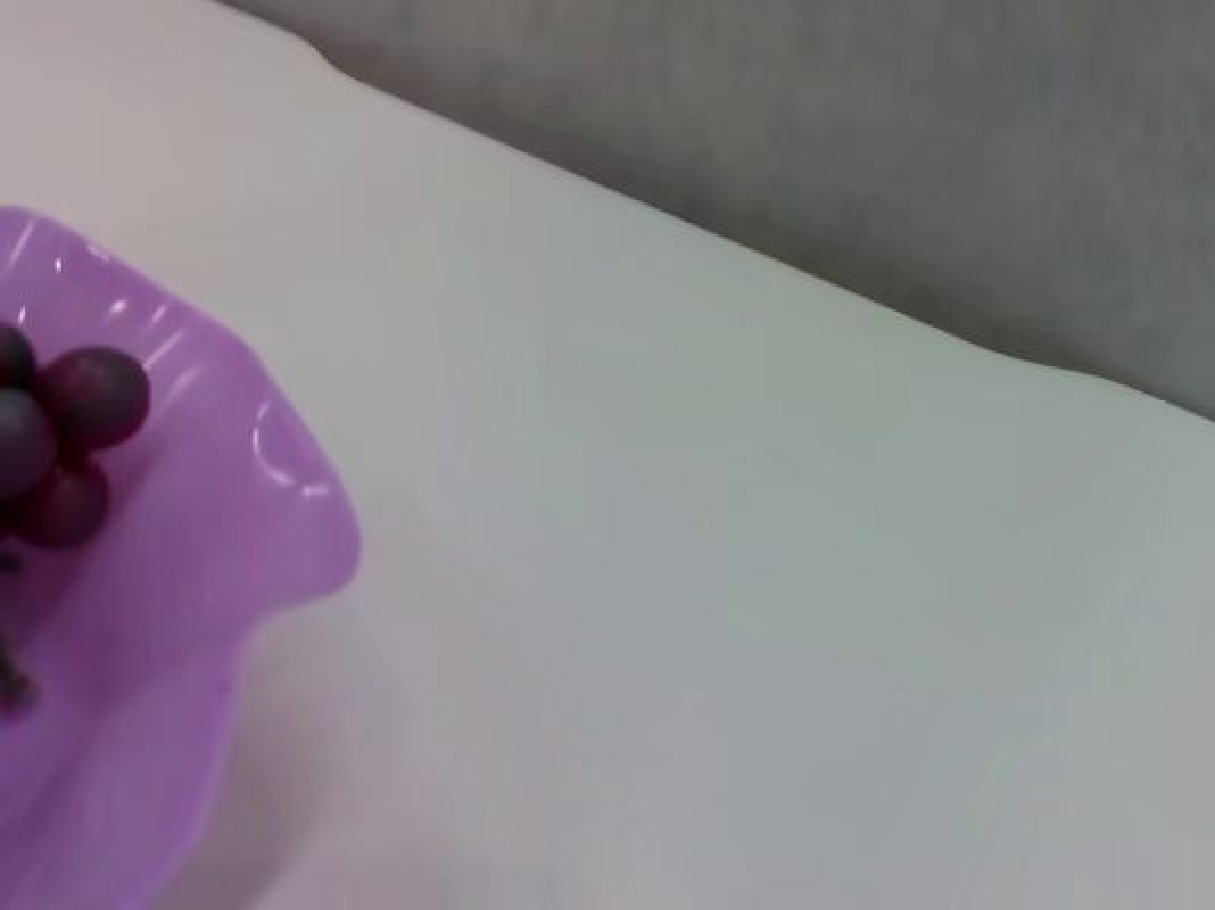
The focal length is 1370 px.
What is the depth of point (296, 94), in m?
0.578
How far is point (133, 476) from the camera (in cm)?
25.2
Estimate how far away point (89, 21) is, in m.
0.584
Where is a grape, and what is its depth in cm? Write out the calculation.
Position in the image: (94, 392)
Edges: (77, 351), (119, 442)
Size in pixels = sqrt((119 - 77)^2 + (442 - 351)^2) = 100 px
Real size: about 1.8 cm
Depth = focal length * real size / size in pixels = 1370 * 1.8 / 100 = 24.7 cm
